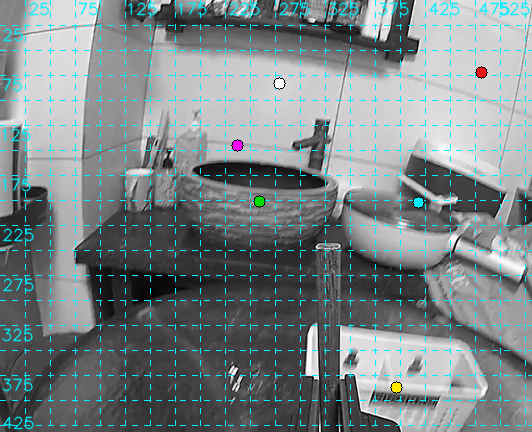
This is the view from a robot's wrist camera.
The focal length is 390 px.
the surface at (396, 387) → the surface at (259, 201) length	58.1 cm
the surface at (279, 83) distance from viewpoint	114.6 cm
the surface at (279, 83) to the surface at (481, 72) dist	66.0 cm
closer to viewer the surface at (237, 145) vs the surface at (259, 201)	the surface at (259, 201)
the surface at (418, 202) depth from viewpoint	95.2 cm
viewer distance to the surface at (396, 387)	24.7 cm
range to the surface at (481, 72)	110.2 cm
